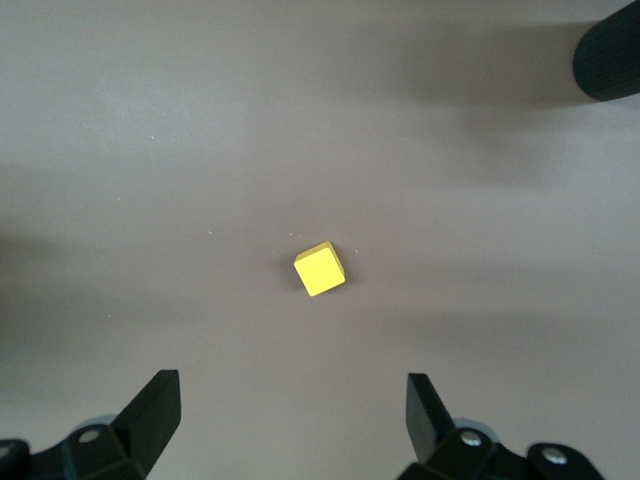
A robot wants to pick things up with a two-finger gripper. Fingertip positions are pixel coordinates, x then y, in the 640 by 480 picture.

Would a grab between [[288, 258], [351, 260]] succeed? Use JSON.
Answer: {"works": true}

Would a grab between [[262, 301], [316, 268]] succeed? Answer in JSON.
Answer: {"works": false, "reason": "finger_hits_object"}

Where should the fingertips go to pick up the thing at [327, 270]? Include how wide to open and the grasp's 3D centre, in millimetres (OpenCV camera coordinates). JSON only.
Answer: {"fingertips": [[297, 277], [344, 254]], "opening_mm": 70, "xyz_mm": [-2, 32, 508]}

